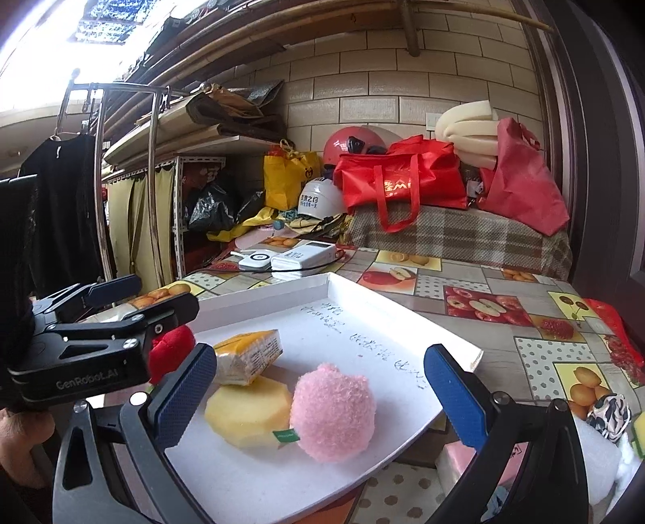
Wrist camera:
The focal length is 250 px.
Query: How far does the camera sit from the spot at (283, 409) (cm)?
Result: 15.1
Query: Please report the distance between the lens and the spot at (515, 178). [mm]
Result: 499
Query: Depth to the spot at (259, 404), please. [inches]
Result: 6.1
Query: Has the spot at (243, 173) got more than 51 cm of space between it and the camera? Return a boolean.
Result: true
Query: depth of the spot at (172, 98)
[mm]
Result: 689
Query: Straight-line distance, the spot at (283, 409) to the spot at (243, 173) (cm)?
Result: 126.5
